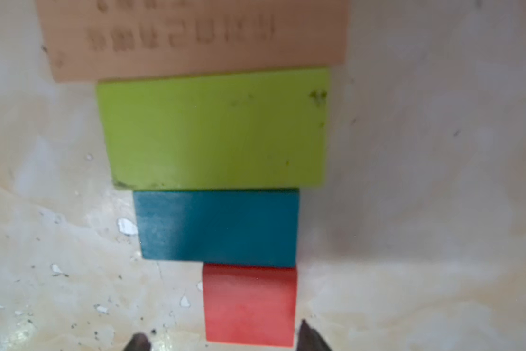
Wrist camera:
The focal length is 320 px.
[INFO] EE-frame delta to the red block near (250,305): right 0.008 meters, up 0.003 meters, forward 0.013 meters
